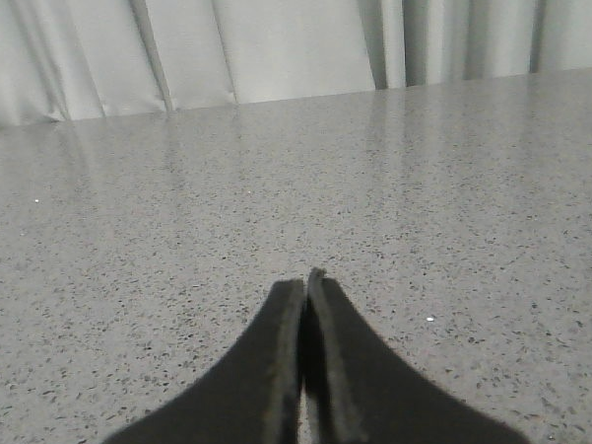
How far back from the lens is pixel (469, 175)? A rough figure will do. 0.38 meters.
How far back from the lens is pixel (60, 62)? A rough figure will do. 0.63 meters.
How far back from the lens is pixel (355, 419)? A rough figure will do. 0.06 meters.
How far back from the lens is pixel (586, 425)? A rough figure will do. 0.17 meters.
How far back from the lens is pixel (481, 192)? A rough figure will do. 0.35 meters.
